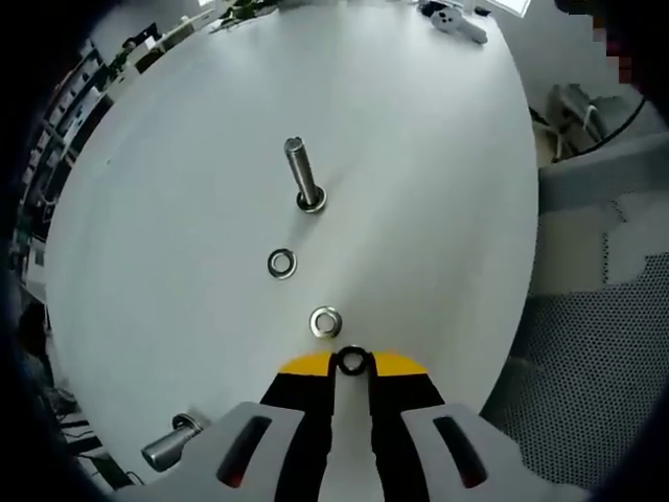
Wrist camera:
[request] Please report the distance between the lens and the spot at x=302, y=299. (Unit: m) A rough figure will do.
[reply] approx. 0.13 meters
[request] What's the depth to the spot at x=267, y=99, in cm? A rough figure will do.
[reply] approx. 18 centimeters
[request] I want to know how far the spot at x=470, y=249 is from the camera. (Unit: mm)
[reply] approx. 140 millimeters
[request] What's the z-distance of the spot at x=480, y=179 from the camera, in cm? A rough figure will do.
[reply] approx. 15 centimeters
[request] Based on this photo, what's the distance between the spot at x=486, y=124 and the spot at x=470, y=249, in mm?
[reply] approx. 149 millimeters
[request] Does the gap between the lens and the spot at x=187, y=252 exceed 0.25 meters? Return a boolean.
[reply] false
